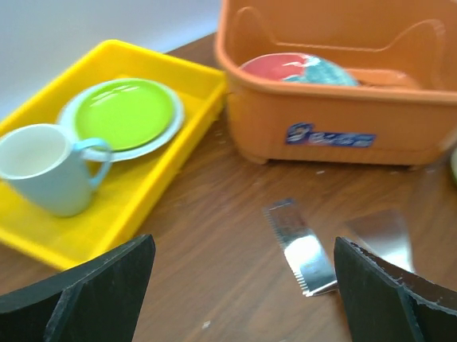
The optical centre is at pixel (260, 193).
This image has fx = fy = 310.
Output the position of the pale-blue handle minus the position of the fingertips, along camera axes x right, y forward, z up, in inches.
[-7.5, 8.5, 3.3]
